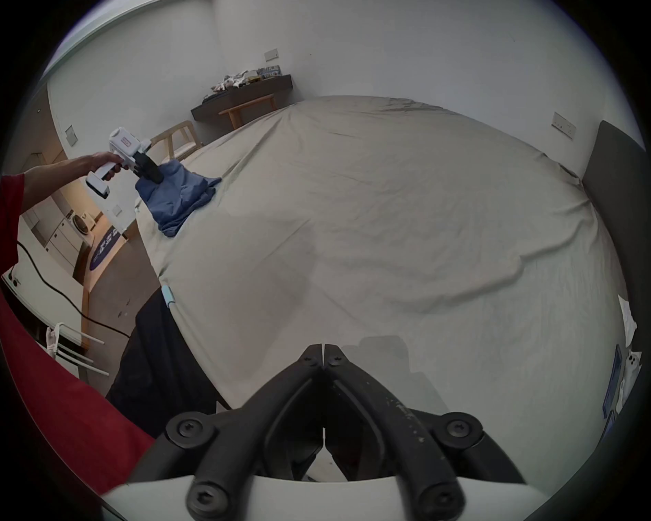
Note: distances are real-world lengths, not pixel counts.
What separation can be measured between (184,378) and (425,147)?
0.71 m

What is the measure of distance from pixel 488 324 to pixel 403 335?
113 mm

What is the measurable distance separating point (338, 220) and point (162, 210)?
1.349ft

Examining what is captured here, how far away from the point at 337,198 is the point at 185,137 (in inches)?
78.89

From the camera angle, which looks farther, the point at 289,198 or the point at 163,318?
the point at 289,198

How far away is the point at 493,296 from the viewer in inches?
7.39

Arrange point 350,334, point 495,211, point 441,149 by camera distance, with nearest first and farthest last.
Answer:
point 350,334 → point 495,211 → point 441,149

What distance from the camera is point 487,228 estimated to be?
25.0 centimetres

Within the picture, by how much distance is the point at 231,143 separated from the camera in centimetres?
67.1

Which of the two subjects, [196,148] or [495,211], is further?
[196,148]

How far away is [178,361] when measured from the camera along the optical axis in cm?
20.0

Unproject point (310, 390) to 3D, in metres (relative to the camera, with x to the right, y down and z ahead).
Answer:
(-0.007, 0.057, 0.073)

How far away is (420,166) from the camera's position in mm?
370

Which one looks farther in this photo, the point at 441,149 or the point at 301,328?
the point at 441,149

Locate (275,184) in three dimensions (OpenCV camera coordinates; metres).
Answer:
(-0.106, -0.160, 0.385)

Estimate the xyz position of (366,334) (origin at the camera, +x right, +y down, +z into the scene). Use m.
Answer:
(0.044, 0.079, 0.194)

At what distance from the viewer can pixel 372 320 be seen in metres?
0.20

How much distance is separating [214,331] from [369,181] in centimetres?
36.2

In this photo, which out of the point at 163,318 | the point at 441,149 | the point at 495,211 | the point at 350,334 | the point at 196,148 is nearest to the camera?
the point at 350,334

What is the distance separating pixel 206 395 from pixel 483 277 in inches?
15.44

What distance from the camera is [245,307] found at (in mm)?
231

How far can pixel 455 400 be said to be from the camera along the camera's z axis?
0.13m

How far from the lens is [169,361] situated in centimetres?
19.8
